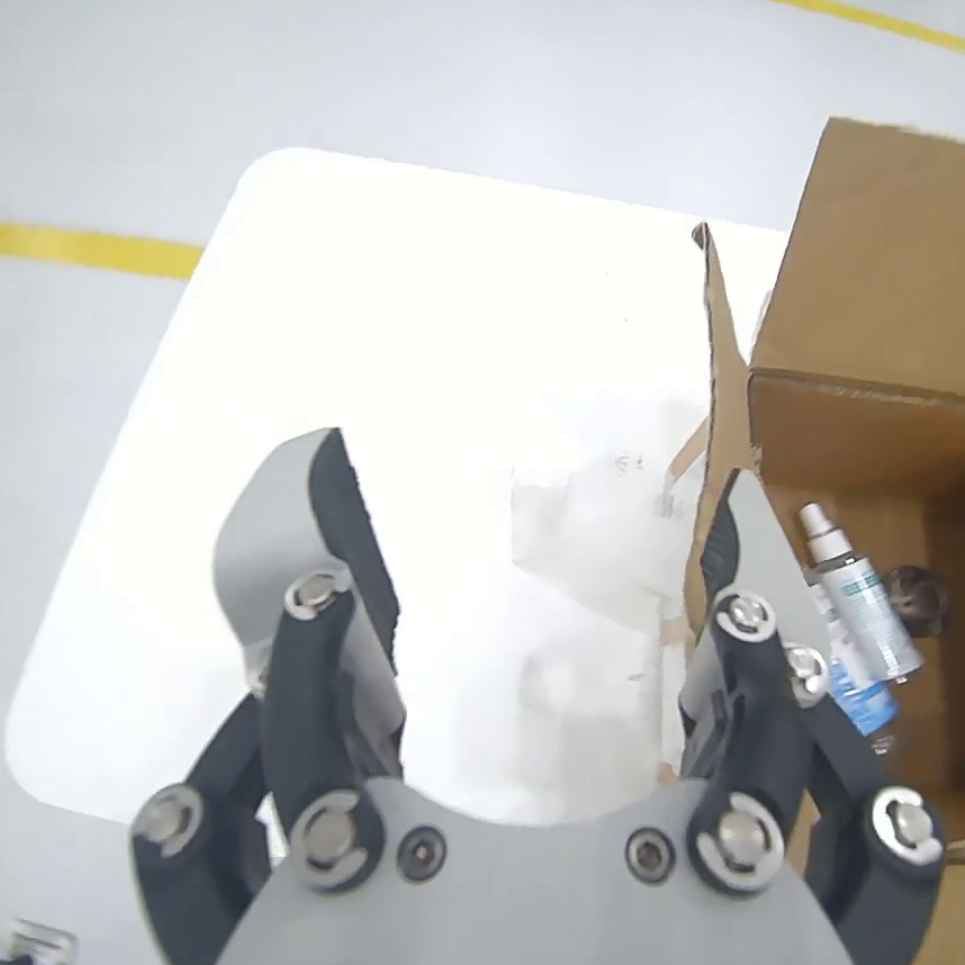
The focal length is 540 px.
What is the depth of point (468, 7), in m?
1.566
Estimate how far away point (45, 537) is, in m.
0.965
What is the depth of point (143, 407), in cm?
42.6
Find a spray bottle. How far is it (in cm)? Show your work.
Position in the image: (853, 596)
Opposite edges: (808, 504), (900, 681)
Size in pixels = √((900 - 808)² + (681 - 504)²) = 199 px
Physical size ≈ 13.8 cm
Depth = focal length · physical size / size in pixels = 540 · 13.8 / 199 = 37.4 cm
